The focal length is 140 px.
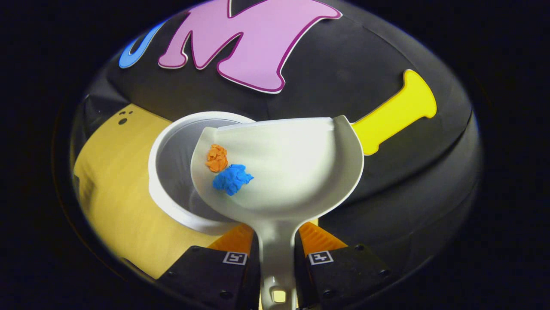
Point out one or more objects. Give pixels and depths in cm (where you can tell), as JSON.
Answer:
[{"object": "garbage bin", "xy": [172, 172], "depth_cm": 18.7}, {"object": "counter", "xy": [111, 189]}, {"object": "dustpan", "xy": [292, 172], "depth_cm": 17.4}]

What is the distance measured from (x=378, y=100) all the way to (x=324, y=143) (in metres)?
0.19

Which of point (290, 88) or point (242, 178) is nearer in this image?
point (242, 178)

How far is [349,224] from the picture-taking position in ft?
1.77

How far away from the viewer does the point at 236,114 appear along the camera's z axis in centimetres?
27.3

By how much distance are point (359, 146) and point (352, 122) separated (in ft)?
0.55

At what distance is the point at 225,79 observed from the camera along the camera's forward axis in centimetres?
24.2

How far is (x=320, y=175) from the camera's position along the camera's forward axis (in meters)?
0.16

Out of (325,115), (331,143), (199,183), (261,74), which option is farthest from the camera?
(325,115)

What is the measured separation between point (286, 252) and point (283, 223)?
3.8 centimetres

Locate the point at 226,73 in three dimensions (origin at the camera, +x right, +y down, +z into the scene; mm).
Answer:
(-105, -206, 228)

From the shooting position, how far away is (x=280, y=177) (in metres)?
0.17

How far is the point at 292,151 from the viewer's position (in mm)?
183

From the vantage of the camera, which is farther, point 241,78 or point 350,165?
point 241,78

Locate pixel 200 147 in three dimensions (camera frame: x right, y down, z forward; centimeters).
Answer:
(-10.6, -1.8, 17.0)

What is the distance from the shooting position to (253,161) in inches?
7.21

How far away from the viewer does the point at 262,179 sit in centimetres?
17.4

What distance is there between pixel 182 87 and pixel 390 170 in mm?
721
